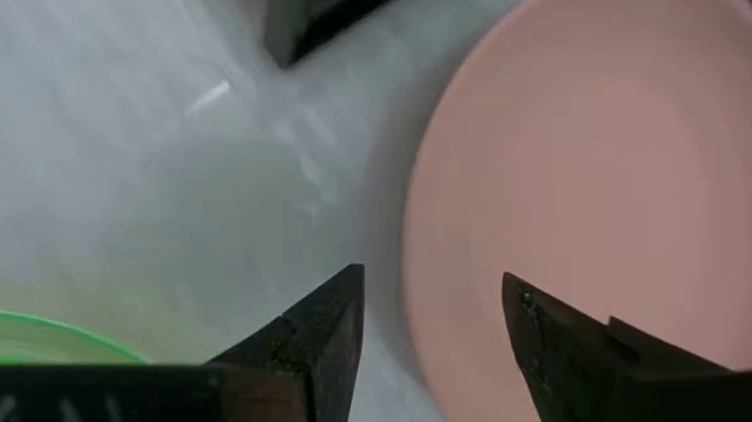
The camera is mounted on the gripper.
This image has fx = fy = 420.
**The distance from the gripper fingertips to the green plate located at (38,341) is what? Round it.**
My estimate: 12 centimeters.

